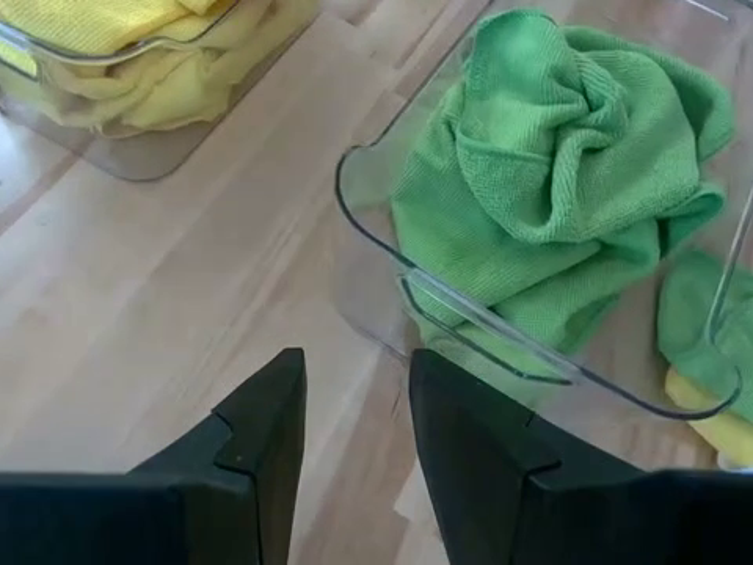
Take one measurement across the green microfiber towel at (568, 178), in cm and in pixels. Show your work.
True span ≈ 15.0 cm
Opposite edges: (437, 108), (682, 239)
Apparent span = √((682 - 437)² + (239 - 108)²) = 278 px
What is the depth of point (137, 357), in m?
0.269
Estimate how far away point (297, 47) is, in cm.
37.5
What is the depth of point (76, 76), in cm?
25.5
